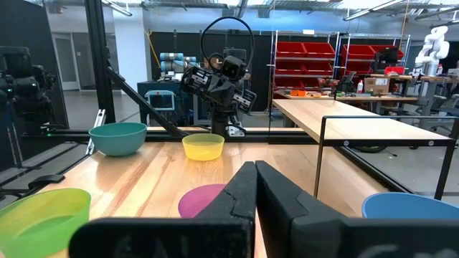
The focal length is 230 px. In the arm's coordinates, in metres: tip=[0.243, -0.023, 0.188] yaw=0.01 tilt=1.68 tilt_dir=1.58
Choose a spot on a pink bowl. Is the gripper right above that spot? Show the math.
Pink bowl: pixel (196, 199)
Where the gripper would land: below the picture
Offset right in the picture ≈ -0.066 m
Offset up in the picture ≈ 0.247 m
Picture right, in the arm's axes = (cos(yaw), sin(yaw)) = (cos(0.01), sin(0.01)) = (1.000, 0.010)
Picture up, in the arm's axes = (-sin(yaw), cos(yaw)) = (-0.010, 1.000)
Move = offset right × picture right + offset up × picture up = -0.066 × (1.000, 0.010) + 0.247 × (-0.010, 1.000) = (-0.068, 0.246) m
New position = tip + move = (0.243, -0.023) + (-0.068, 0.246) = (0.175, 0.223) m
Distance to move = √((-0.068)² + 0.246²) = 0.255 m
Lined up (within 0.02 m)? 0.255 ≥ 0.02, so no
